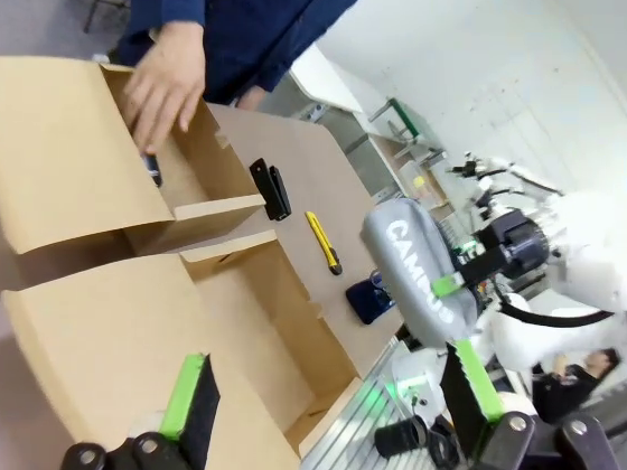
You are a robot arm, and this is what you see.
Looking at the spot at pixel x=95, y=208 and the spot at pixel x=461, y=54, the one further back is the spot at pixel x=461, y=54.
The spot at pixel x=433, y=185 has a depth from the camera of 223.4 centimeters.
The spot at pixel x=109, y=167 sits 37.2 centimeters from the camera.
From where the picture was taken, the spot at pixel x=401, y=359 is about 104.5 centimeters away.
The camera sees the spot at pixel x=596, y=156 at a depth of 280.7 centimeters.
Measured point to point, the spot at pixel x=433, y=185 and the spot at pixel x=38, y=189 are 216.6 centimeters apart.
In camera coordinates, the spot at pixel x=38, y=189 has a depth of 28.6 centimeters.
